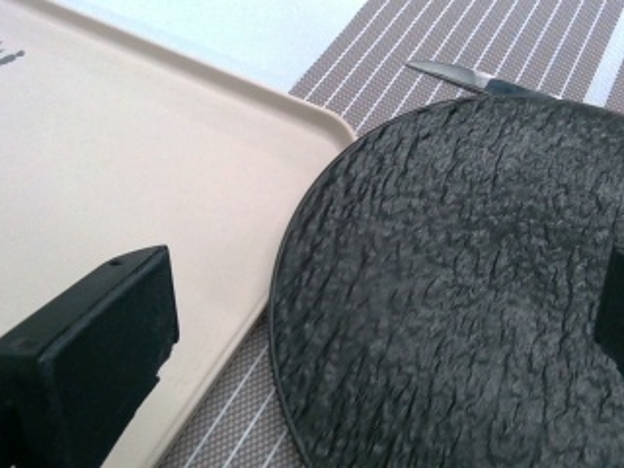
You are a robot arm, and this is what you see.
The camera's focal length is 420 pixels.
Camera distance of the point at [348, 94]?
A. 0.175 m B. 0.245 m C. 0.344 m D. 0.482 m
B.
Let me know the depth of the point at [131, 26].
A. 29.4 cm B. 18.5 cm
A.
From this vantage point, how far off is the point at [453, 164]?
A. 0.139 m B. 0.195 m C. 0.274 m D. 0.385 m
B.
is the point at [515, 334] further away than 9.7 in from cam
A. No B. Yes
A.
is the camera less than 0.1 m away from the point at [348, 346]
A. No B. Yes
A.
